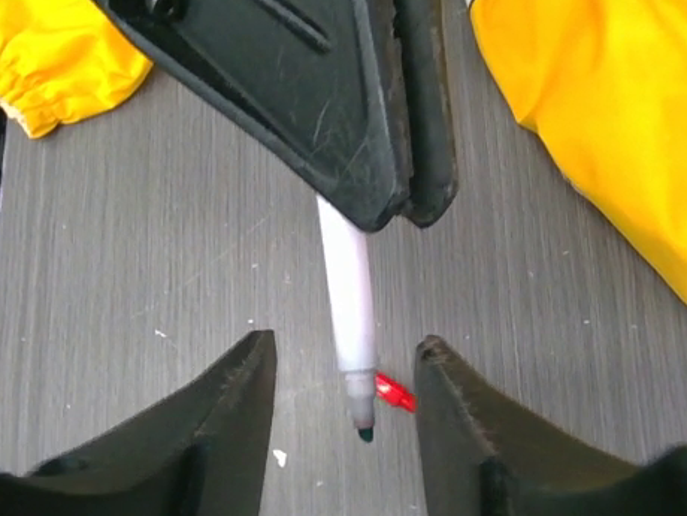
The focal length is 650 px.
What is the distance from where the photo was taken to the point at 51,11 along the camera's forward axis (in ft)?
1.42

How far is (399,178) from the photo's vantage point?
120 millimetres

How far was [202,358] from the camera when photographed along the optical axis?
39.7cm

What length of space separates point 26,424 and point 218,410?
1.178ft

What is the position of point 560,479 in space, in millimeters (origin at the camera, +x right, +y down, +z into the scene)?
(23, 24, 69)

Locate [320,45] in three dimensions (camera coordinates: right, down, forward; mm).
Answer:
(-4, -41, 125)

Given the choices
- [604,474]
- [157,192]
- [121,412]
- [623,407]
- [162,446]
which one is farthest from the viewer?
[157,192]

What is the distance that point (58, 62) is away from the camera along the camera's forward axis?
42.1cm

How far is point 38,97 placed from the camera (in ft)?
1.38

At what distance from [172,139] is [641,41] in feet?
0.95

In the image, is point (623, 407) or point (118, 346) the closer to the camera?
point (623, 407)

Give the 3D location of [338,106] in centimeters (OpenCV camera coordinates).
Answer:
(-0.1, -2.9, 12.4)

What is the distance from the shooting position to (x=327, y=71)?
125 mm

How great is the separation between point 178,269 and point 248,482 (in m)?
0.31

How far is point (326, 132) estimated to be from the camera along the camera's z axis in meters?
0.13

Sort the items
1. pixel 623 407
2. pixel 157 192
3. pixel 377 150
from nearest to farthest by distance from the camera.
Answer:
pixel 377 150, pixel 623 407, pixel 157 192

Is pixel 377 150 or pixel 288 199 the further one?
pixel 288 199

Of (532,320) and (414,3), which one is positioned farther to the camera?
(532,320)

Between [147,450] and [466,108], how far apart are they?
0.37m

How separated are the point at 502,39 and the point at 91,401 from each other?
338mm

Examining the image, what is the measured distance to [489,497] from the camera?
0.07 meters

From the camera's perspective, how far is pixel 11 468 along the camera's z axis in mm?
395

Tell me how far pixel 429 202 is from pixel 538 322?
0.27m
